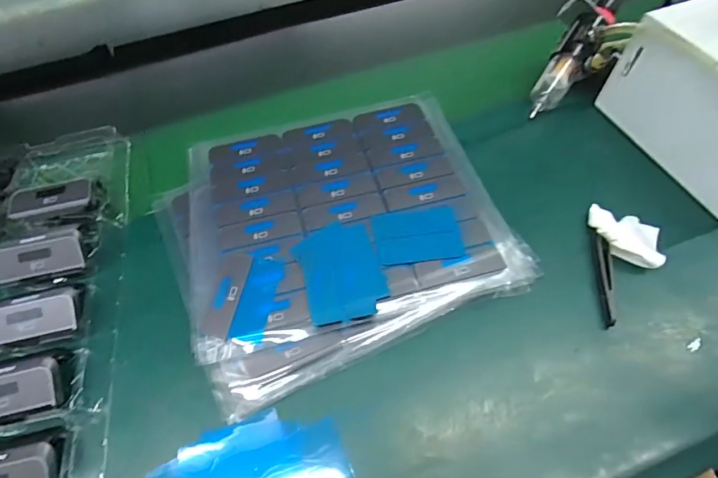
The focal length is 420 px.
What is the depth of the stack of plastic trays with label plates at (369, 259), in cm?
38.5
